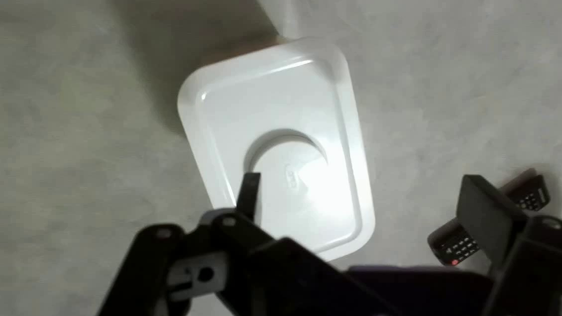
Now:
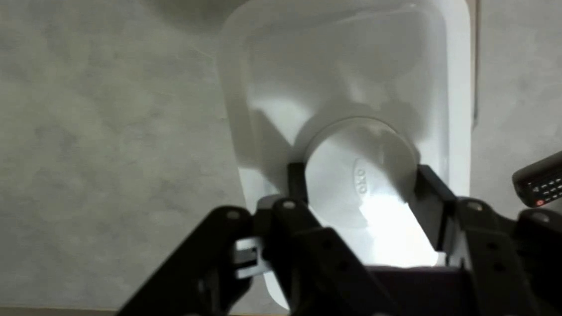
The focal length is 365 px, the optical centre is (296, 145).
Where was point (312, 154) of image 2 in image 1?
moved
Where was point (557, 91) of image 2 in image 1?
[451, 159]
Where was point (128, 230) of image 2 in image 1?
out of view
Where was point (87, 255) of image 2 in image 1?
out of view
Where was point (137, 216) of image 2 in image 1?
out of view
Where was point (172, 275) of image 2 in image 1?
on the gripper
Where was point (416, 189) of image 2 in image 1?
moved
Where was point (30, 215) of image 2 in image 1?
out of view
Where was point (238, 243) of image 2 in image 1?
on the gripper
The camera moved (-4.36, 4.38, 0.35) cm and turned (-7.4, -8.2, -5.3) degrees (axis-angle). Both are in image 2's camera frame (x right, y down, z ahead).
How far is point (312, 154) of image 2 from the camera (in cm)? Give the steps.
In image 1: it moved, so can't triangulate
Estimated depth ≈ 15.4 cm
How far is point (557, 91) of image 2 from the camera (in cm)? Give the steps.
In image 1: (451, 159)
Lens distortion: small
With the camera's turn undone = (451, 159) rotated by (7.4, 8.2, 5.3) degrees = (517, 129)
Shift in x = 517 − 557 = -40 px
Pixels from centre = 517 − 296 = 221 px
Depth = (focal length × move right − pixels from centre × move ahead) ÷ shift = (365 × (-4.36) − 221 × 0.35) ÷ (-40) = (-1591.4 − 77.35) ÷ (-40) = -1668.75 ÷ (-40) = 41.7 cm
